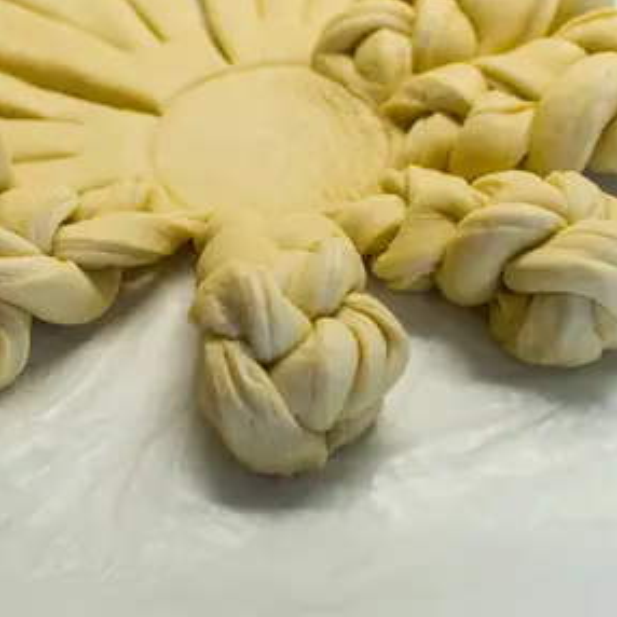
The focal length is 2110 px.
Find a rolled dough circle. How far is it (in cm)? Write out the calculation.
Pixel: (270, 143)
Opposite edges: (154, 143), (391, 143)
Apparent span = 391 - 154 = 237 px
True span ≈ 7.4 cm
Distance = focal length * true span / apparent span = 2110 * 7.4 / 237 = 65.9 cm
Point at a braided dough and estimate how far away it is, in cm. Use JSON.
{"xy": [270, 130], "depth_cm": 65.7}
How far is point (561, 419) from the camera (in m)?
0.58
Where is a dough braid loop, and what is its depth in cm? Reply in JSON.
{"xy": [518, 257], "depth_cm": 58.3}
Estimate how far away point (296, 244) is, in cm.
59.1
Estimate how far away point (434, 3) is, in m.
0.64
